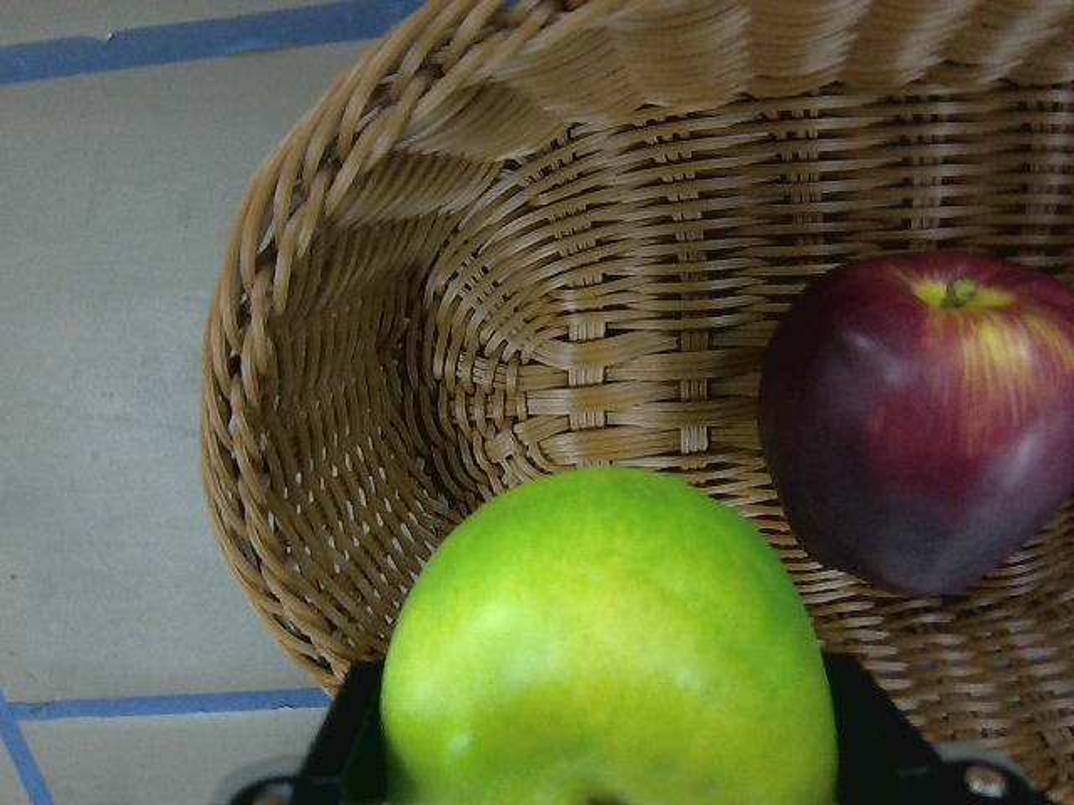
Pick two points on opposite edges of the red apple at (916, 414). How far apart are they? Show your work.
Physical size ≈ 8.4 cm
Edge pixels: (916, 254), (916, 592)
Size in pixels = 592 − 254 = 338 px
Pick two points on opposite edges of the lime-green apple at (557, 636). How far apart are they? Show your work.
Physical size ≈ 7.3 cm
Edge pixels: (393, 636), (814, 636)
Size in pixels = 814 − 393 = 421 px
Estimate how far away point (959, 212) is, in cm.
22.3
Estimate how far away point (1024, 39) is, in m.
0.186
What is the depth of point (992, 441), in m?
0.168
